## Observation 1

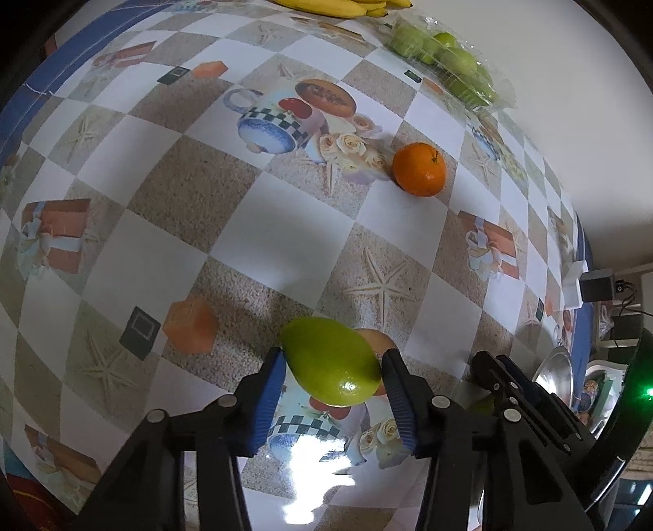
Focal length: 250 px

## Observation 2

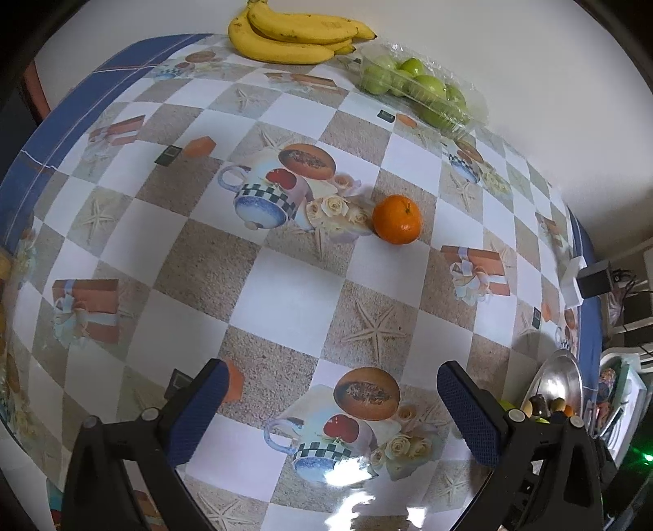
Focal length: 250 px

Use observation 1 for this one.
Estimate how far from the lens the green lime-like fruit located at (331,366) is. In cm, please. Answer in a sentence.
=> The distance from the camera to the green lime-like fruit located at (331,366) is 10.4 cm.
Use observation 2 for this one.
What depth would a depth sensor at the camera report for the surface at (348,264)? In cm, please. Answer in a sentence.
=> The estimated depth of the surface at (348,264) from the camera is 19.2 cm.
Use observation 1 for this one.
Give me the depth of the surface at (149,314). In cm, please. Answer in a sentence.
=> Judging by eye, the surface at (149,314) is 11.0 cm from the camera.
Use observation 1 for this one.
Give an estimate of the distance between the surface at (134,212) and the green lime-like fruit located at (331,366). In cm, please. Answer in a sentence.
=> The distance of the surface at (134,212) from the green lime-like fruit located at (331,366) is about 14.1 cm.
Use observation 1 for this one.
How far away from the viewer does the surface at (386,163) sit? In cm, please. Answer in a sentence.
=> Judging by eye, the surface at (386,163) is 17.0 cm from the camera.
